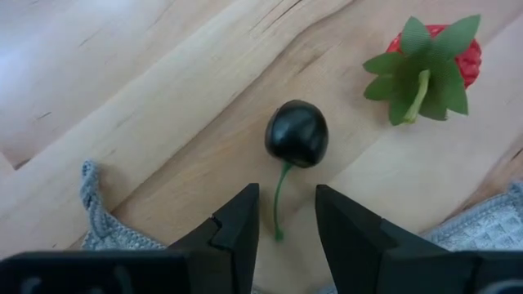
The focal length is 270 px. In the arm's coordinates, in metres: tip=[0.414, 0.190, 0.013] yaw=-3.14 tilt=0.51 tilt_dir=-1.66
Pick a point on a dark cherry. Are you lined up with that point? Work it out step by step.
Dark cherry: pixel (297, 133)
Where the gripper would land: (287, 195)
Error right in the image: about 0.002 m
Error up in the image: about 0.023 m
Image right, in the arm's axes = (cos(yaw), sin(yaw)) = (cos(-3.14), sin(-3.14)) = (-1.000, -0.002)
Image up, in the arm's axes = (-sin(yaw), cos(yaw)) = (0.002, -1.000)
Move = error right * image right + error up * image up = 0.002 * (-1.000, -0.002) + 0.023 * (0.002, -1.000) = (-0.002, -0.023) m
Target = tip + move = (0.414, 0.190) + (-0.002, -0.023) = (0.412, 0.167) m
Length of the move = sqrt((-0.002)^2 + (-0.023)^2) = 0.023 m
Lined up (within 0.02 m)? 0.023 >= 0.02, so no
